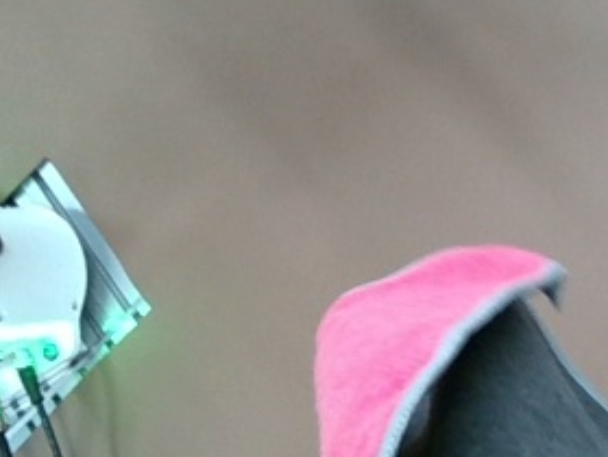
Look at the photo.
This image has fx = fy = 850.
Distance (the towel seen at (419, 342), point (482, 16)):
22 in.
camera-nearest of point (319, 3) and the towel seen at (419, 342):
The towel seen at (419, 342).
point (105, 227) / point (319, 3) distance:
12 in.
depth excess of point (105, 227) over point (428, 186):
6 in.
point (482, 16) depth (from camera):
27 in.
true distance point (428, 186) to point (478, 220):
2 in.
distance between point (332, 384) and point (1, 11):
33 in.
